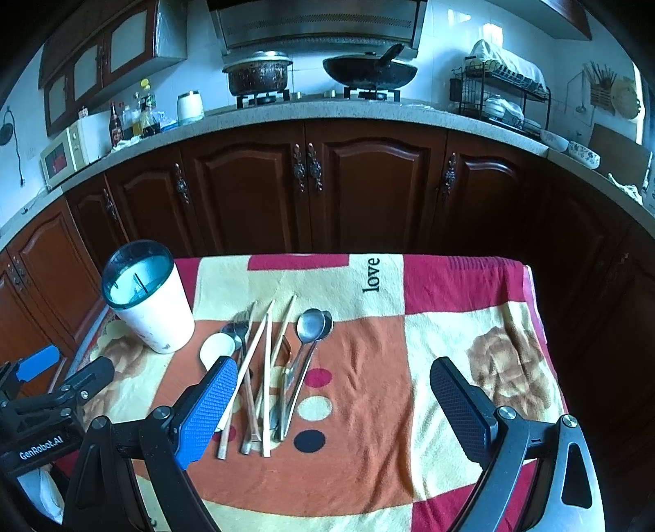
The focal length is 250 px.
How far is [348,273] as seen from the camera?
0.383 meters

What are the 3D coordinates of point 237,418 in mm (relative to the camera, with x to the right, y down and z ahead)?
(-109, 151, 259)

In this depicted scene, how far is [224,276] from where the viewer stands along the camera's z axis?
39.1 cm

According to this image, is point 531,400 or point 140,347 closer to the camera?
point 531,400

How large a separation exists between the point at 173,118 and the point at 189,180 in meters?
0.734

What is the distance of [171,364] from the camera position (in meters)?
0.311

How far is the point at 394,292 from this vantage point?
0.371m

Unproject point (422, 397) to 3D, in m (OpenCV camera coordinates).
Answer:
(0.113, 0.129, 0.274)

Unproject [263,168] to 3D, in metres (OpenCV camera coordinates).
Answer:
(-0.194, -0.358, 0.660)

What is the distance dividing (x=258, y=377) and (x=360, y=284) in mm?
196

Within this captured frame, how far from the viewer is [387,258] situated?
15.27 inches

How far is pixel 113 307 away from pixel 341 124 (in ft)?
2.128

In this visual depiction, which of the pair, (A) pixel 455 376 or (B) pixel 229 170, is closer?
(A) pixel 455 376

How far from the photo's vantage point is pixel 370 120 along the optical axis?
1.811ft

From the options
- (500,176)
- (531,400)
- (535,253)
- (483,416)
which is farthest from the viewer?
(535,253)

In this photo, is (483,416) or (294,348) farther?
(294,348)

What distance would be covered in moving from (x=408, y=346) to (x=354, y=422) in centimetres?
13.0

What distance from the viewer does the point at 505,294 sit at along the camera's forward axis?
35.5cm

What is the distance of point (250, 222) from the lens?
0.785 metres

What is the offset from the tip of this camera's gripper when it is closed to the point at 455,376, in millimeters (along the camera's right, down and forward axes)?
(50, -2, -40)

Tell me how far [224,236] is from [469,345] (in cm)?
80.7

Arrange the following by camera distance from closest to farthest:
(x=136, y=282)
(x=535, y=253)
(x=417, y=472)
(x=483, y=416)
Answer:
(x=483, y=416) < (x=417, y=472) < (x=136, y=282) < (x=535, y=253)

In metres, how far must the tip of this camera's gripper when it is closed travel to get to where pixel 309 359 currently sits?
0.200

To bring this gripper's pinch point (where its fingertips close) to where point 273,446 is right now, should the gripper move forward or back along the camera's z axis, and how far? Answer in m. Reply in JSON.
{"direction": "forward", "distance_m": 0.106}

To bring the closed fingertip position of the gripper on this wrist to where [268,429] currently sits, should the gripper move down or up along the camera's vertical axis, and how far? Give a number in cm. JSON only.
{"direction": "down", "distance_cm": 11.8}

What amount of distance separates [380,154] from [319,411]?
648 mm

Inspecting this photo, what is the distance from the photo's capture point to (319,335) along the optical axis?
0.347m
